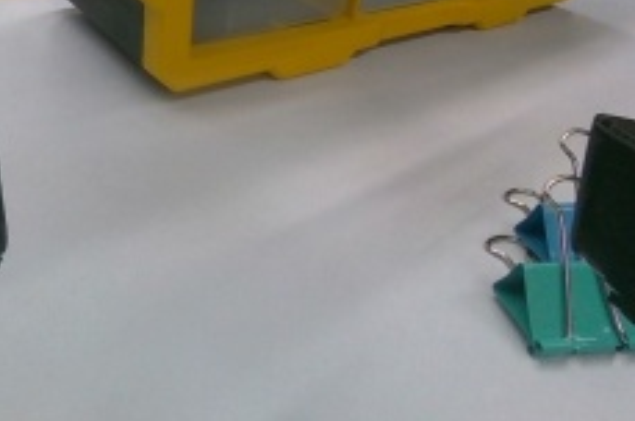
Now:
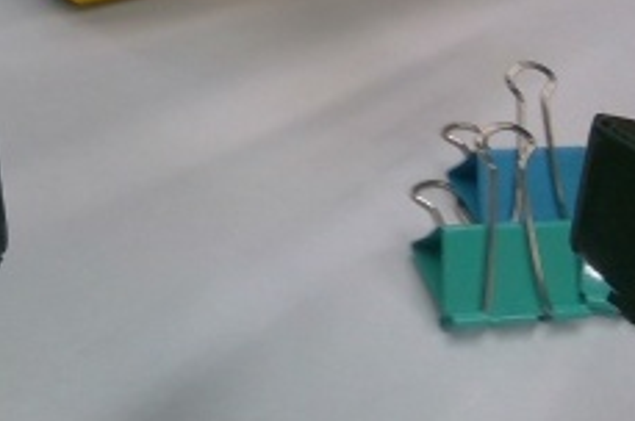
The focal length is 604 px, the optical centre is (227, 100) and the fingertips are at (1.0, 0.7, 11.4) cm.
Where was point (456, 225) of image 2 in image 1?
[532, 264]
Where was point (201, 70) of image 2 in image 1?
[285, 147]
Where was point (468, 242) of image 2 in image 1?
[546, 277]
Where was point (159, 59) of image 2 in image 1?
[248, 138]
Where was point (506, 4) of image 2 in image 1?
[543, 89]
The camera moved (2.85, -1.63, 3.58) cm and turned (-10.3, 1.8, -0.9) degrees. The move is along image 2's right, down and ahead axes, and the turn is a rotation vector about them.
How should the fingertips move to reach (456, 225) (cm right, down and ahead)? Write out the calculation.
In image 1: (532, 264)
Lens distortion: small
Corrected for the turn = (532, 264) rotated by (10.3, -1.8, 0.9) degrees = (498, 154)
Parallax in y = 154 - 225 = -71 px
Pixels from centre = 154 - 100 = 54 px
Depth = (focal length * move down - pixels from centre * move ahead) / parallax = (604 * (-1.63) - 54 * 3.58) / (-71) = (-984.52 - 193.32) / (-71) = -1177.84 / (-71) = 16.6 cm
Right of the camera = (x - centre x) * depth / focal length = (456 - 227) * 16.6 / 604 = 6.3 cm
Down from the camera = (y - centre y) * depth / focal length = (225 - 100) * 16.6 / 604 = 3.4 cm
From the fingertips = (right, down, depth) - fingertips = (6.3, 3.4, 16.6) - (1.0, 0.7, 11.4) = (5.3, 2.7, 5.2) cm
If I closed now, would that point be between the fingertips? no
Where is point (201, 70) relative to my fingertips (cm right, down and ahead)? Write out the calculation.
In image 1: (285, 147)
Lens distortion: small
Corrected for the turn = (285, 147) rotated by (10.3, -1.8, 0.9) degrees = (266, 39)
Parallax in x = 266 - 201 = 65 px
Pixels from centre = 266 - 227 = 39 px
Depth = (focal length * move right - pixels from centre * move ahead) / parallax = (604 * 2.85 - 39 * 3.58) / 65 = (1721.4 - 139.62) / 65 = 1581.78 / 65 = 24.3 cm
Right of the camera = (x - centre x) * depth / focal length = (201 - 227) * 24.3 / 604 = -1.0 cm
Down from the camera = (y - centre y) * depth / focal length = (70 - 100) * 24.3 / 604 = -1.2 cm
From the fingertips = (right, down, depth) - fingertips = (-1.0, -1.2, 24.3) - (1.0, 0.7, 11.4) = (-2.0, -1.9, 12.9) cm
If I closed now, would that point be between the fingertips? no
